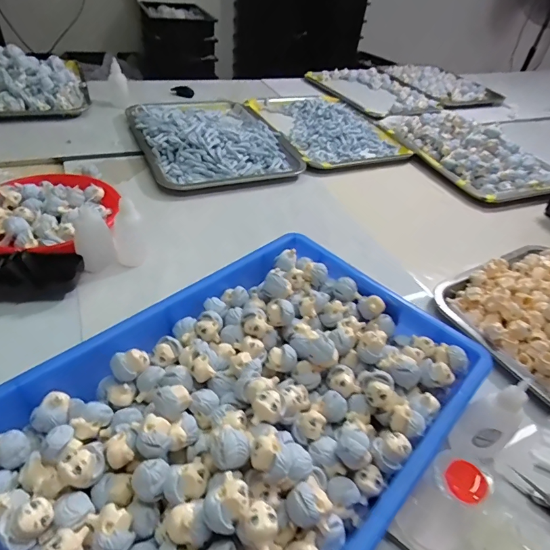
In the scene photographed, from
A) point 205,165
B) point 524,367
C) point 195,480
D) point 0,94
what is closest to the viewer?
point 195,480

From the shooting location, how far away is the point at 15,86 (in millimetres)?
727

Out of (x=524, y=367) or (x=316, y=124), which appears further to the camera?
(x=316, y=124)

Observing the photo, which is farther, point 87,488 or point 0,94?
point 0,94

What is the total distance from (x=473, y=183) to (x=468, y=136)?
12.3 centimetres

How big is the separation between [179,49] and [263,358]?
180.1 cm

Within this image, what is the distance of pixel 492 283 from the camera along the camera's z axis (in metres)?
0.474

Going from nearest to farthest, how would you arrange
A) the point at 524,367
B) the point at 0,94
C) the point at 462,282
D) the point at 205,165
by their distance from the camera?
the point at 524,367 → the point at 462,282 → the point at 205,165 → the point at 0,94

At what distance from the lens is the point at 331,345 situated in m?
0.319

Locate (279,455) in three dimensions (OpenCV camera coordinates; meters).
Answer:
(0.003, 0.111, 0.233)

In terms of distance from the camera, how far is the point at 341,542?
0.240m

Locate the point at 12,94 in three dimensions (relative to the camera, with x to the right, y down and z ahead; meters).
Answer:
(-0.502, -0.346, 0.725)

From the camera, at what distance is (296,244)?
436mm

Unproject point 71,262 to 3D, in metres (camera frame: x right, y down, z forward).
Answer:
(-0.226, -0.013, 0.420)

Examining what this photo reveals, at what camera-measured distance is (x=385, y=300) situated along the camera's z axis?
0.382 metres

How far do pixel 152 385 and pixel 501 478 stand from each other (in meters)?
0.300

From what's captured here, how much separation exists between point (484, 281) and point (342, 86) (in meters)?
0.892

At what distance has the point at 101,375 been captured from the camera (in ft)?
1.052

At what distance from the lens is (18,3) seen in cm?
172.7

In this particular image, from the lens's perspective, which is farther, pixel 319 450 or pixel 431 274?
pixel 431 274

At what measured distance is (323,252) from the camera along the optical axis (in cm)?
42.4

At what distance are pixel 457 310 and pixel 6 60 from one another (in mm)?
928

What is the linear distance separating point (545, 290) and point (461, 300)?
0.100 m
